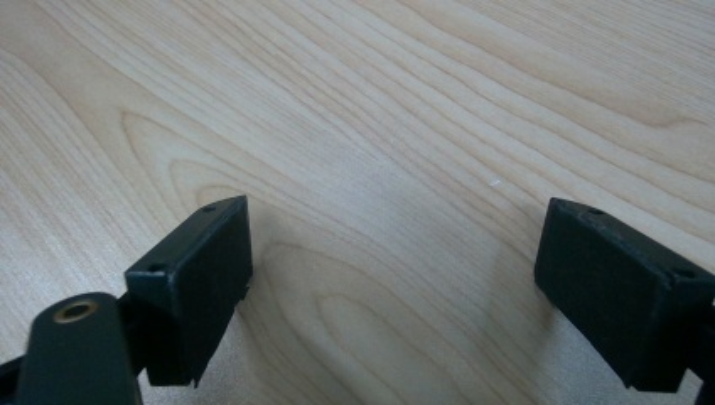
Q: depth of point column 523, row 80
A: 13.7 centimetres
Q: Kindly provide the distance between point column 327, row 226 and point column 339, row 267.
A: 1.3 centimetres
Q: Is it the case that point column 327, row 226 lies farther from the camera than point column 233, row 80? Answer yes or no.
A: No
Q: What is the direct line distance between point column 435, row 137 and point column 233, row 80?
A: 7.8 centimetres
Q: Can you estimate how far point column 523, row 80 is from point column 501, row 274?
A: 7.8 centimetres
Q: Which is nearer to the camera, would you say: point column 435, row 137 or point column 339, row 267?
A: Point column 339, row 267
